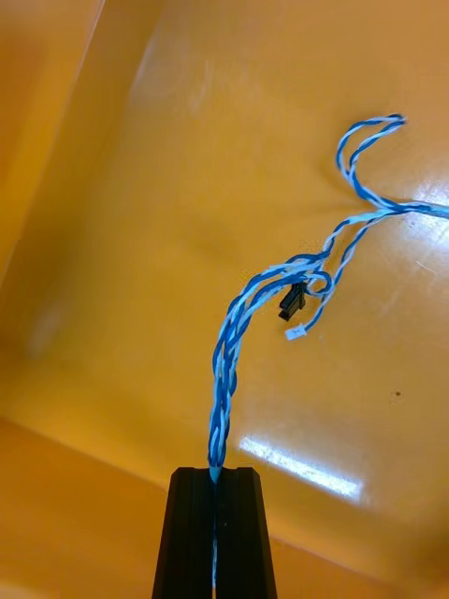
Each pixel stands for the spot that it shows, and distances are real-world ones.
[INFO] point (128, 128) ↔ point (161, 366) distance: 10 centimeters.
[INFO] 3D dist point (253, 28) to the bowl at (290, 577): No bowl in this image.
[INFO] point (310, 474)–the small black connector at (293, 301) distance: 10 centimeters.
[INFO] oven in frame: NO.
[INFO] 3D dist point (155, 70) to point (351, 28): 7 centimeters.
